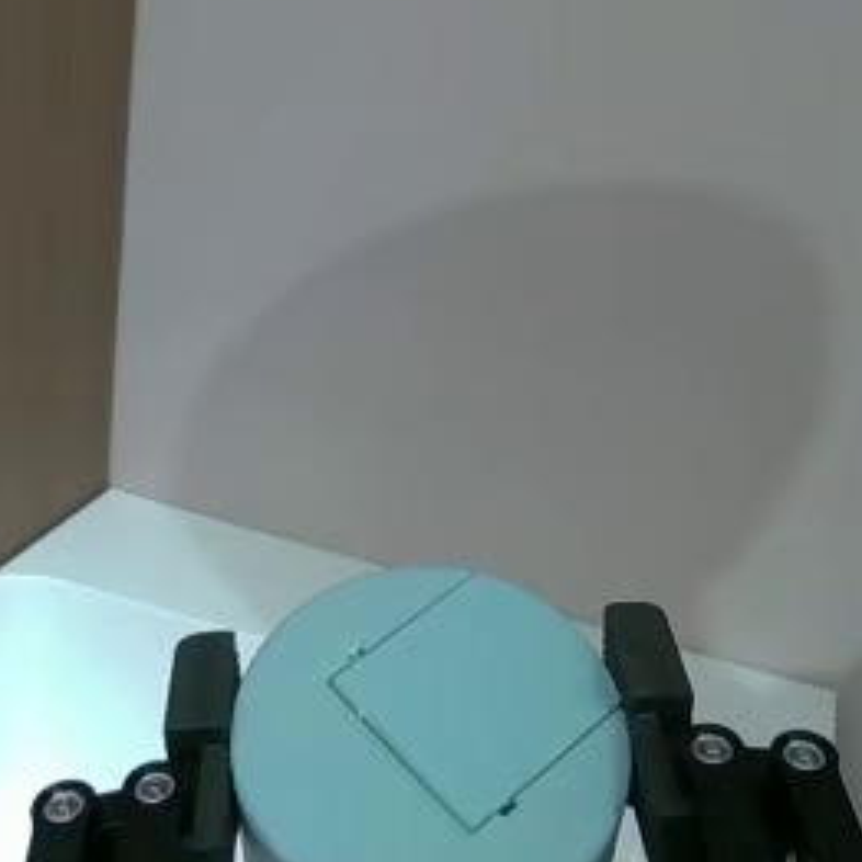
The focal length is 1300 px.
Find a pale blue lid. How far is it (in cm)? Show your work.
Location: (426, 722)
Edges: (235, 772), (625, 740)
Apparent size = √((625 - 235)² + (772 - 740)²) = 391 px
Actual size ≈ 4.9 cm
Distance = focal length · actual size / apparent size = 1300 · 4.9 / 391 = 16.3 cm
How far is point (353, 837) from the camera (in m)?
0.156
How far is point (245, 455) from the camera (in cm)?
86.4
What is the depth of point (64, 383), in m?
0.828
